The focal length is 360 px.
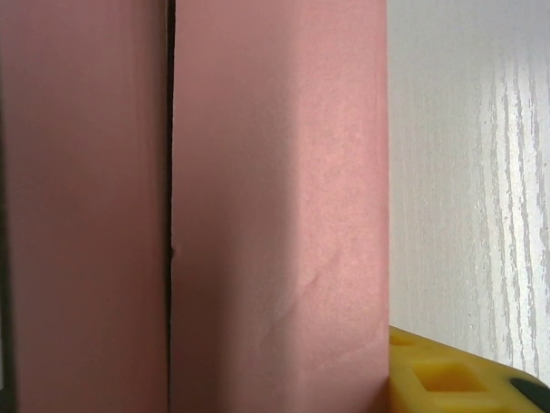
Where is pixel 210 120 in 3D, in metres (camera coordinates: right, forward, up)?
(-0.012, 0.067, 0.016)

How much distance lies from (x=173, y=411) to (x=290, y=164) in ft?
0.174

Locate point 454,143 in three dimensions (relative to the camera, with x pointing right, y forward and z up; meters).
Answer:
(0.079, 0.156, 0.028)

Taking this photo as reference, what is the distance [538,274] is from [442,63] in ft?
0.328

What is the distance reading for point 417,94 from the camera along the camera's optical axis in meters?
0.160

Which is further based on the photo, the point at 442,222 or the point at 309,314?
the point at 442,222

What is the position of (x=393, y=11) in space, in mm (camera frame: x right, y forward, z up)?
(55, 162, 90)

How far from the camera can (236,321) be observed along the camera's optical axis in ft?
0.220

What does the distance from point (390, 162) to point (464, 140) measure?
3.3 centimetres

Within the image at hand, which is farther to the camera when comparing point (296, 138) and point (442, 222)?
point (442, 222)

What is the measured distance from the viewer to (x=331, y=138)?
0.066 m

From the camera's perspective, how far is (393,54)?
6.37 inches

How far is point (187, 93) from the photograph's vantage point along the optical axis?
67mm

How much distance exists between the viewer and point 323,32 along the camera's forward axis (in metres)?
0.066

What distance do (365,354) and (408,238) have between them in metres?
0.103

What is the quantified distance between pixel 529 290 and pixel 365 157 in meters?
0.131

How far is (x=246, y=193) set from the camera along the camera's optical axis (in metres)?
0.066

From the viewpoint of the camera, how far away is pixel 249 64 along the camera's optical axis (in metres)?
0.066

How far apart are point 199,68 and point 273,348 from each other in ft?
0.178

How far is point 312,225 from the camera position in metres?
0.065

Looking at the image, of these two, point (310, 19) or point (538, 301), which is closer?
point (310, 19)
